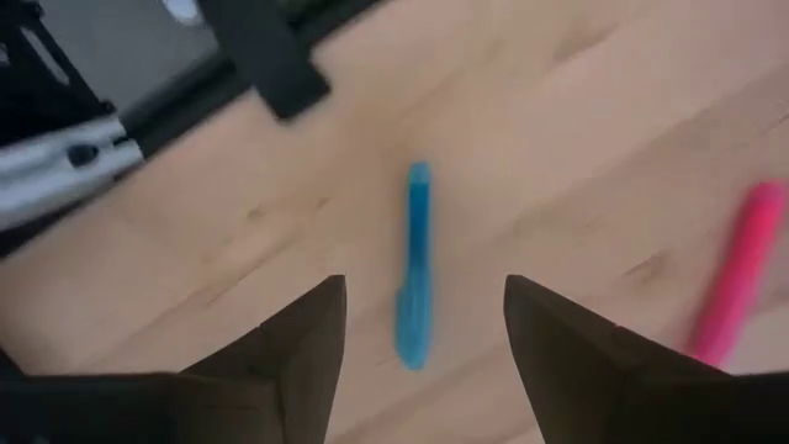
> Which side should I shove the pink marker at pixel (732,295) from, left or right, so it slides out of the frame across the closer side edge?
Left.
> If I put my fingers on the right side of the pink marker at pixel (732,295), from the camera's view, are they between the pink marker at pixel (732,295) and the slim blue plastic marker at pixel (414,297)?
No.
